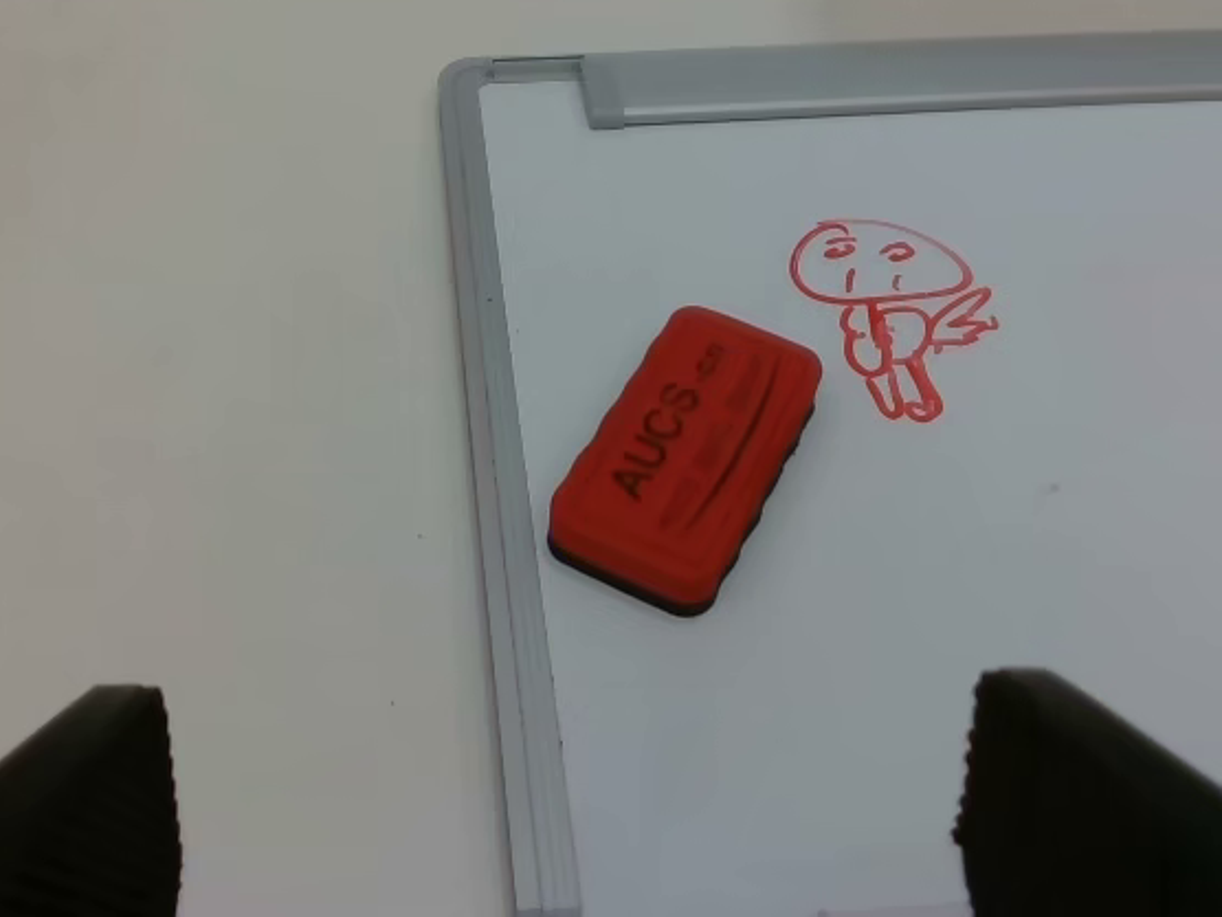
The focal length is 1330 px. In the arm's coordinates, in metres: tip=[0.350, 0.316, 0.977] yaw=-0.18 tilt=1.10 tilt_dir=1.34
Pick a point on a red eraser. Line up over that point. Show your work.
Red eraser: at (689, 458)
Going straight down, the gripper lands: below the picture
Gap right in the picture ≈ 0.072 m
Gap up in the picture ≈ 0.203 m
Picture right, in the arm's axes = (cos(yaw), sin(yaw)) = (cos(-0.18), sin(-0.18)) = (0.984, -0.179)
Picture up, in the arm's axes = (-sin(yaw), cos(yaw)) = (0.179, 0.984)
Move = gap right * picture right + gap up * picture up = 0.072 * (0.984, -0.179) + 0.203 * (0.179, 0.984) = (0.107, 0.187) m
Target = tip + move = (0.350, 0.316) + (0.107, 0.187) = (0.457, 0.503) m
Distance to move = sqrt(0.107^2 + 0.187^2) = 0.215 m
Lined up to begin with (within 0.02 m)? 0.215 >= 0.02, so no
